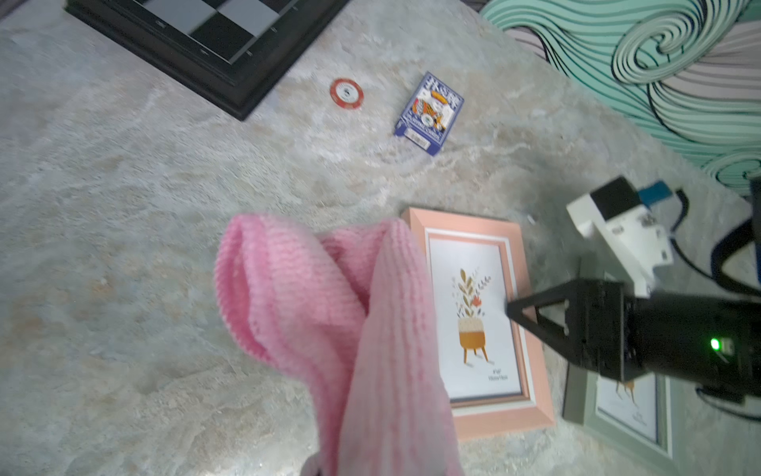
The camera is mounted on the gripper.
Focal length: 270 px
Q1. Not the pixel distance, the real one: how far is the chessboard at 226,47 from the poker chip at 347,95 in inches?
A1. 4.8 inches.

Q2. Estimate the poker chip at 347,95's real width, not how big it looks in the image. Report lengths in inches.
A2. 1.5 inches.

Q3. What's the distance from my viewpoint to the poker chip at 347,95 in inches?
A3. 12.1 inches.

